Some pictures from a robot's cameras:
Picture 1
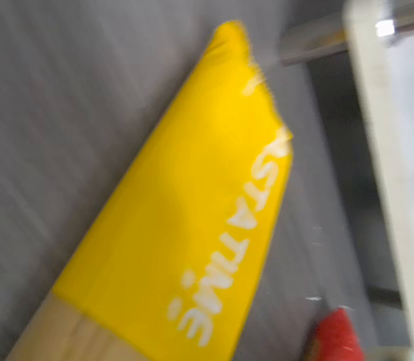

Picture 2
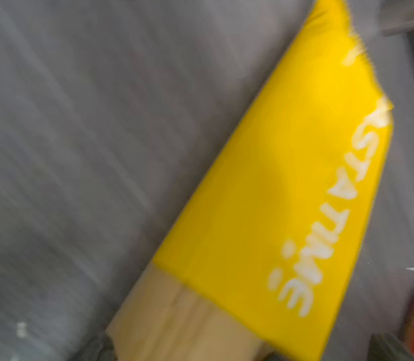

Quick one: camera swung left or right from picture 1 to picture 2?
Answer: Left
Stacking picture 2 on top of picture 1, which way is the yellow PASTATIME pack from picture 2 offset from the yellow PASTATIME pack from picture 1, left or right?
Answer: Right
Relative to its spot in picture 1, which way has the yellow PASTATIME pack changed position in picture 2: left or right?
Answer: Right
